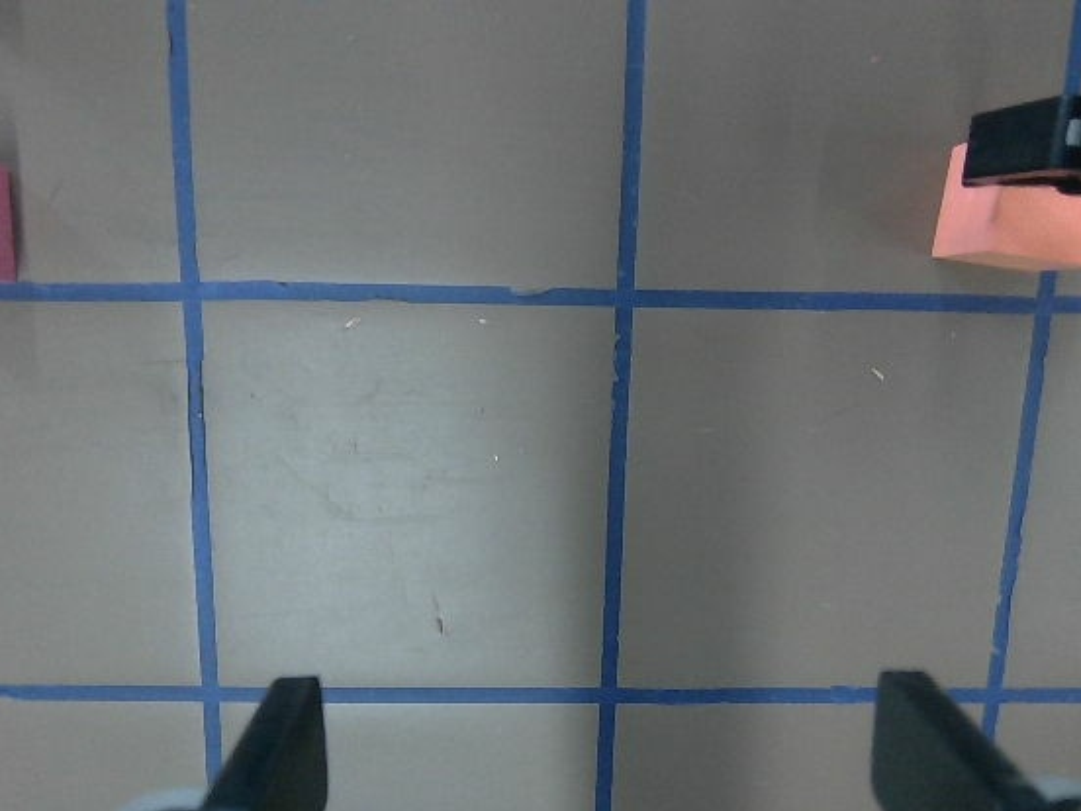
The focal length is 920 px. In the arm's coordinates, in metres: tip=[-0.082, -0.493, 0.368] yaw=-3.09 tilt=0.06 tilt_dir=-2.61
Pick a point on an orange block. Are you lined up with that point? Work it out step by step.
Orange block: at (1001, 226)
Going straight down, the gripper lands at: (535, 420)
Offset right in the image: about 0.228 m
Offset up in the image: about 0.098 m
Image right, in the arm's axes = (cos(yaw), sin(yaw)) = (cos(-3.09), sin(-3.09)) = (-0.999, -0.052)
Image up, in the arm's axes = (-sin(yaw), cos(yaw)) = (0.052, -0.999)
Move = offset right * image right + offset up * image up = 0.228 * (-0.999, -0.052) + 0.098 * (0.052, -0.999) = (-0.223, -0.110) m
Goal = tip + move = (-0.082, -0.493) + (-0.223, -0.110) = (-0.305, -0.603) m
Distance to move = sqrt((-0.223)^2 + (-0.110)^2) = 0.249 m
Lined up (within 0.02 m)? 0.249 >= 0.02, so no
